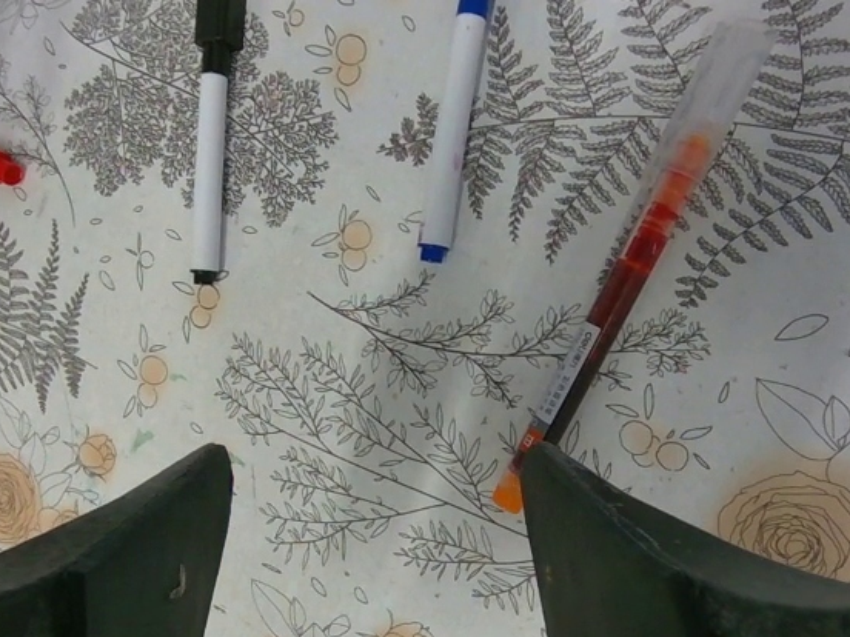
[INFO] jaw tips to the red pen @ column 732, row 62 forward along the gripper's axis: 93 millimetres.
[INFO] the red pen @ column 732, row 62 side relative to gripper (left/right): Right.
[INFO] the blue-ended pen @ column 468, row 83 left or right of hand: Right.
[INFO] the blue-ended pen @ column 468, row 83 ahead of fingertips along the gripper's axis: 107 millimetres.
